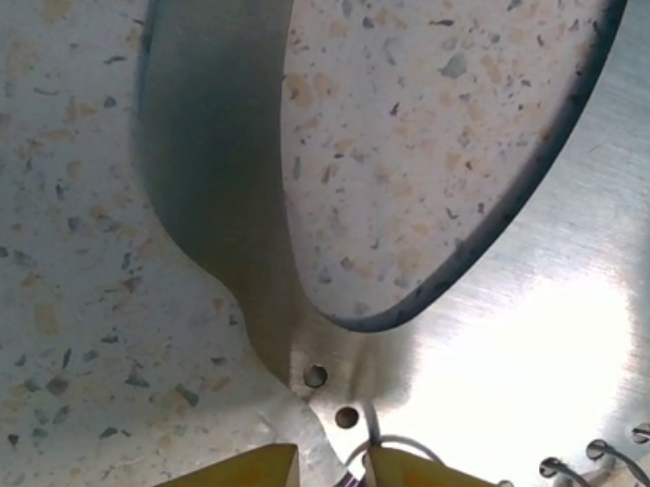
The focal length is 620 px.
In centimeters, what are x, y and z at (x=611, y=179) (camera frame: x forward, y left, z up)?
(10.9, -5.1, 1.1)

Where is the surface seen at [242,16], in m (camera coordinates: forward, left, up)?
(0.093, 0.012, 0.034)

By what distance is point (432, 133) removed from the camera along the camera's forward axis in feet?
0.335

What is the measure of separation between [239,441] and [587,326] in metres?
0.067

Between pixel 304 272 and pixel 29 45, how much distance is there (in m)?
0.054

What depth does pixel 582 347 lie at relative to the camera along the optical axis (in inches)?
4.51

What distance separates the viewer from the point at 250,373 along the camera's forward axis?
4.12 inches

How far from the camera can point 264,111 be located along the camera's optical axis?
97 mm

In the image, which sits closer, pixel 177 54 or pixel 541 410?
pixel 177 54

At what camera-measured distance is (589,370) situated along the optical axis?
0.380ft

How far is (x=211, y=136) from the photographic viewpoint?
0.096 m

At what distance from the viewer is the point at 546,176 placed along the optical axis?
0.107 meters

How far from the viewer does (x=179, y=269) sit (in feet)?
0.325

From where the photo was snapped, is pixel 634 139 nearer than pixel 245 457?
No

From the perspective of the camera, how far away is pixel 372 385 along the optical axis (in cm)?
10.9

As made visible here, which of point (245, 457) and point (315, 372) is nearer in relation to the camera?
point (245, 457)

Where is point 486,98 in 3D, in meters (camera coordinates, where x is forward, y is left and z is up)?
(0.102, -0.027, 0.024)

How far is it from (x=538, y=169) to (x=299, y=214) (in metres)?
0.042

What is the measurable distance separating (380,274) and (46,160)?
0.183 ft
